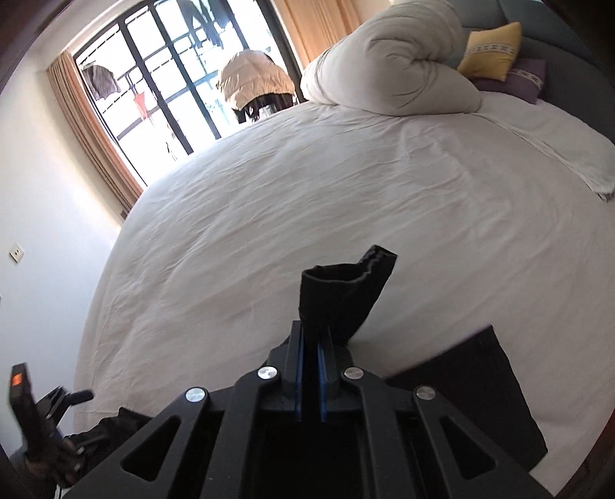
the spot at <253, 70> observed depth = 1.428 meters
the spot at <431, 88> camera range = 0.456 meters
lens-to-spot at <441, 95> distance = 0.462 meters
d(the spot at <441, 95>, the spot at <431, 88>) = 0.036 meters
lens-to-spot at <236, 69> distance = 1.389 meters
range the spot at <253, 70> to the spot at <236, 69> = 0.144 meters
